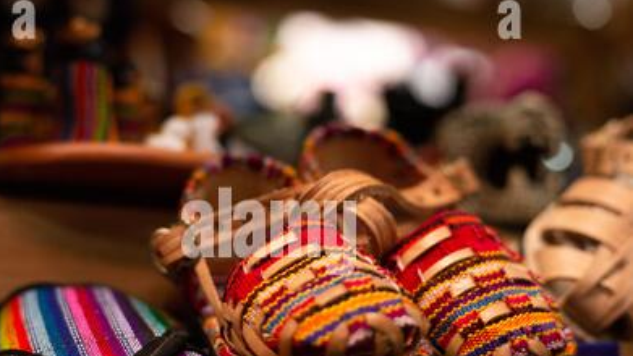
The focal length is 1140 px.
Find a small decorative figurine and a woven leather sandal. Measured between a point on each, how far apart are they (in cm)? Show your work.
Small decorative figurine: pixel (190, 122), depth ~ 80.6 cm
Woven leather sandal: pixel (301, 300), depth ~ 51.7 cm
Offset across the image ~ 13.3 cm
Depth offset = 80.6 - 51.7 = 28.9 cm
Straight-line distance = sqrt(offset across the image**2 + depth offset**2) = sqrt(13.3**2 + 28.9**2) = 31.8 cm
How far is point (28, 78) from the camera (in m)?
0.755
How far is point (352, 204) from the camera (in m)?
0.579
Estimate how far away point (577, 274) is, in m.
0.653
